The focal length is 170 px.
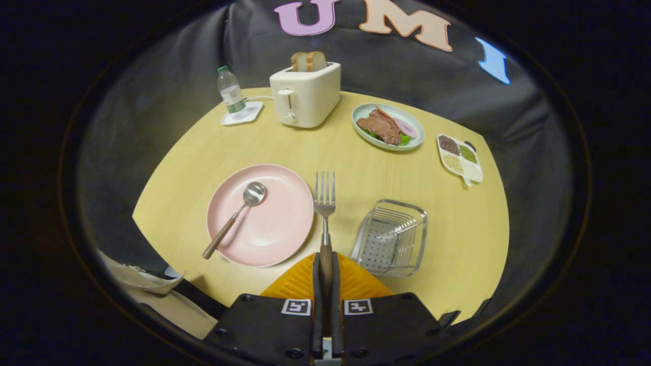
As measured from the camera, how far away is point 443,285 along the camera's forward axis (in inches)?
8.40

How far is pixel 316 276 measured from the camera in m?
0.098

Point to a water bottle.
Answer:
(231,94)

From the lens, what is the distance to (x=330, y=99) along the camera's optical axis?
15.51 inches

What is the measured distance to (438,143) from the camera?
1.219 ft

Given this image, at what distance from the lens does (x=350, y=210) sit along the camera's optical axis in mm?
303

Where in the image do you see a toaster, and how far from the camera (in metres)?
(305, 94), 0.305 metres

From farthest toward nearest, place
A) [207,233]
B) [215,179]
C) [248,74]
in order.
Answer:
[248,74]
[215,179]
[207,233]

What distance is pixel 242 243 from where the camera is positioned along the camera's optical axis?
25.9 centimetres

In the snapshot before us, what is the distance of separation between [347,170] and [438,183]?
0.221 m

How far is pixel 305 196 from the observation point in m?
0.295

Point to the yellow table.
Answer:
(457, 229)

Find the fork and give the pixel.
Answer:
(324, 203)

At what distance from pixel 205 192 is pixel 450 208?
56.7 cm

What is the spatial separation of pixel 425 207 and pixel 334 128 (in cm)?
31.6

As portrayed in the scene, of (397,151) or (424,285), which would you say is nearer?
(424,285)

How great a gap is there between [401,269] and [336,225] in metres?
0.147

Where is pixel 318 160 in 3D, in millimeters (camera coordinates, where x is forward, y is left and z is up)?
(361, 23, 72)

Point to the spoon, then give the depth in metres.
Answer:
(239, 211), 0.273 metres

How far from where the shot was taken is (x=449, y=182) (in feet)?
1.090

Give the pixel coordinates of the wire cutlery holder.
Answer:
(390, 238)

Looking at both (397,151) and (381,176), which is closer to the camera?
(381,176)

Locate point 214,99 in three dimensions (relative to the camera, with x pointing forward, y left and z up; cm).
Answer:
(62.3, 63.5, 57.1)
